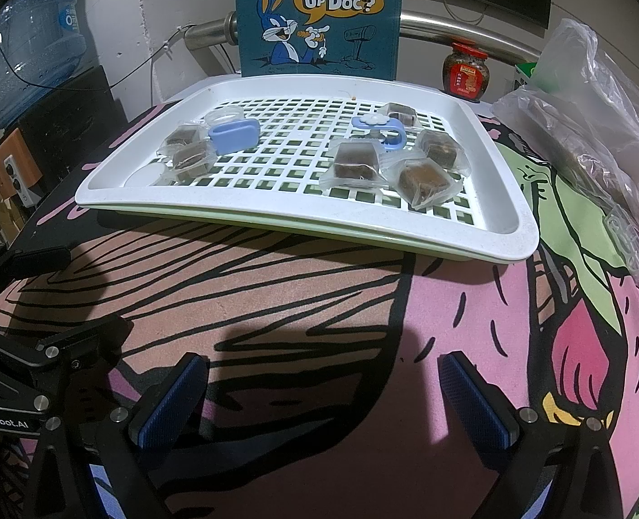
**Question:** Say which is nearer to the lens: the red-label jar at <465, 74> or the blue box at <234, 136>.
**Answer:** the blue box

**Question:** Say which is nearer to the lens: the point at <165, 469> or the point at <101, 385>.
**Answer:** the point at <165, 469>

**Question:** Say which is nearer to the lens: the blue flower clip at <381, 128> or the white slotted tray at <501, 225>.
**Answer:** the white slotted tray

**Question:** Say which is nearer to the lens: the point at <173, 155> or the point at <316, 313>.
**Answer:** the point at <316, 313>

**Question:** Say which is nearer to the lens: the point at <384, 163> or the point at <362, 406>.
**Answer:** the point at <362, 406>

